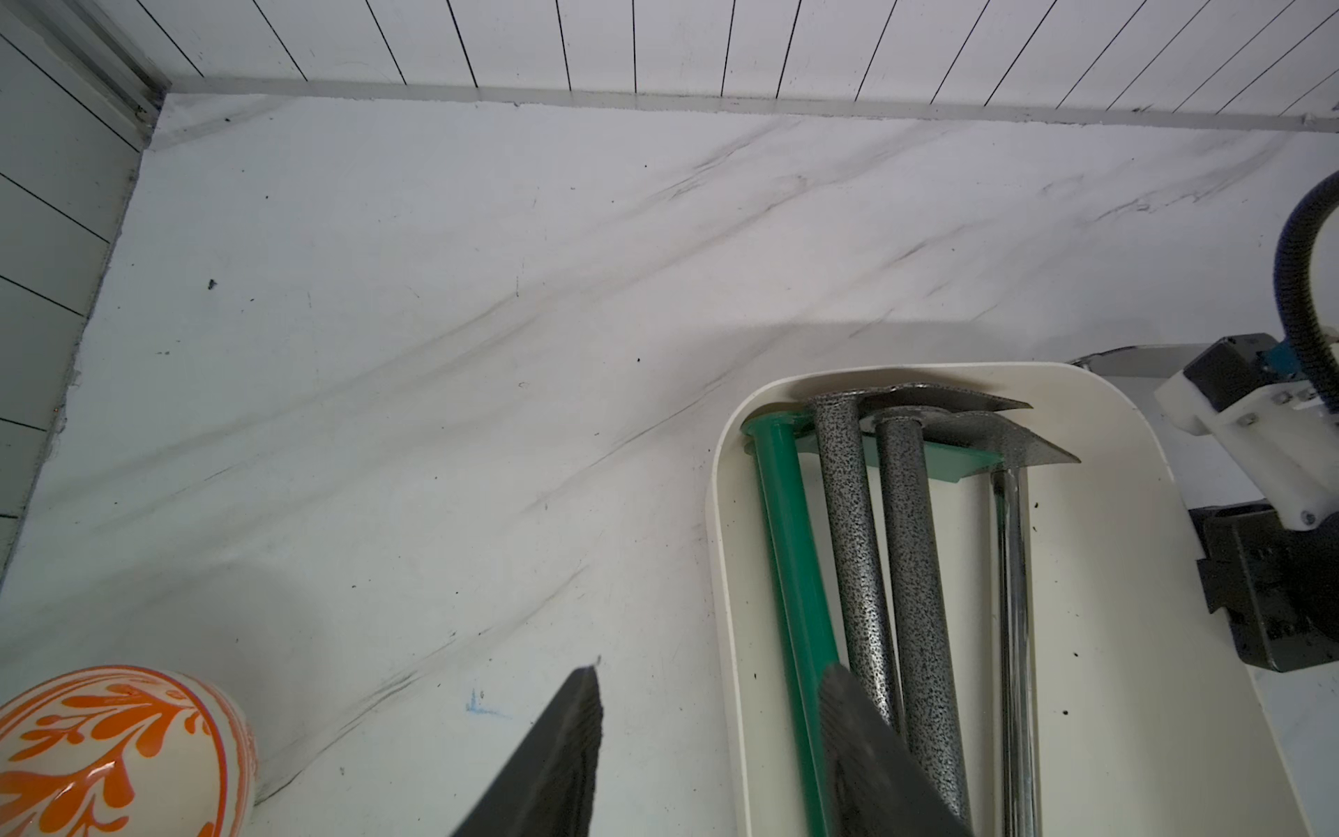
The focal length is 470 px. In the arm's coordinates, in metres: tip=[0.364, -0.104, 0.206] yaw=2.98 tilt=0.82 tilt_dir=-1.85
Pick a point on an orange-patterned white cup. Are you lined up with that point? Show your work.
Orange-patterned white cup: pixel (160, 782)
Spot straight below the gripper: (648, 628)
Error right in the picture ~ -0.192 m
Error up in the picture ~ -0.047 m
Picture right, in the arm's axes = (cos(yaw), sin(yaw)) = (cos(2.98), sin(2.98)) = (-0.987, 0.161)
Picture up, in the arm's axes = (-sin(yaw), cos(yaw)) = (-0.161, -0.987)
Move = error right * picture right + error up * picture up = -0.192 * (-0.987, 0.161) + (-0.047) * (-0.161, -0.987) = (0.197, 0.015) m
Goal = tip + move = (0.364, -0.104) + (0.197, 0.015) = (0.561, -0.089) m
Distance to move = sqrt(0.197**2 + 0.015**2) = 0.198 m
Lined up (within 0.02 m)? 0.198 >= 0.02, so no
